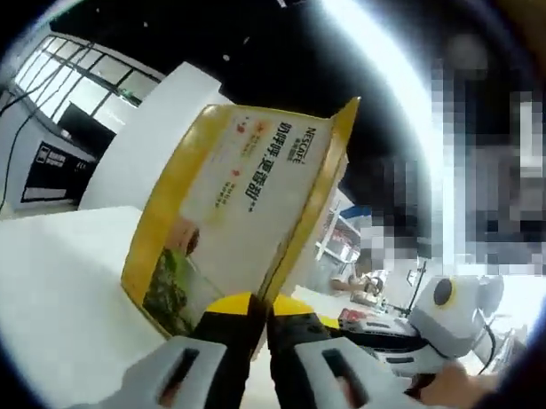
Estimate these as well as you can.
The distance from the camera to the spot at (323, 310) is 0.64 m.
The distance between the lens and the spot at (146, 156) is 1.77 m.
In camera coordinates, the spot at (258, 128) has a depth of 0.16 m.
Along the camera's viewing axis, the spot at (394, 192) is 2.83 m out.
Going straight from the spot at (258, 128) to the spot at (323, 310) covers 0.72 m.
